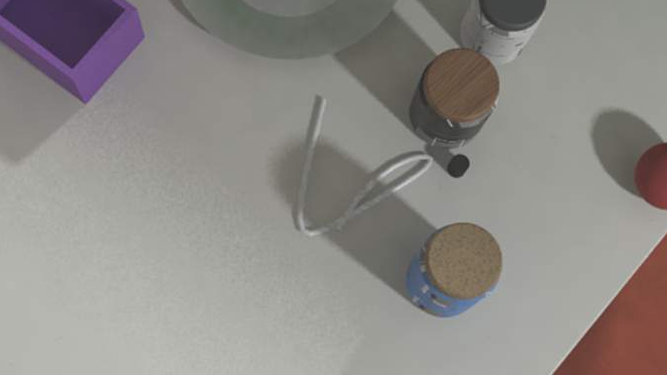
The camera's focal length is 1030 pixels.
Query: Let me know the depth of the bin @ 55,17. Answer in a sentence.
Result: Measured from the camera, the bin @ 55,17 is 107.3 cm away.
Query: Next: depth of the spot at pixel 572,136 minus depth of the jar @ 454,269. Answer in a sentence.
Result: Relative to the jar @ 454,269, the spot at pixel 572,136 is further back by 16.6 cm.
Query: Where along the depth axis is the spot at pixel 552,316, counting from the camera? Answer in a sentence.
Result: The spot at pixel 552,316 sits 103.2 cm from the camera.
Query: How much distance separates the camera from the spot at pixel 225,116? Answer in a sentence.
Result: Looking through the camera, the spot at pixel 225,116 is about 106.1 cm away.
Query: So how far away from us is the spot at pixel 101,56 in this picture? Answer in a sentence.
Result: The spot at pixel 101,56 has a depth from the camera of 100.9 cm.
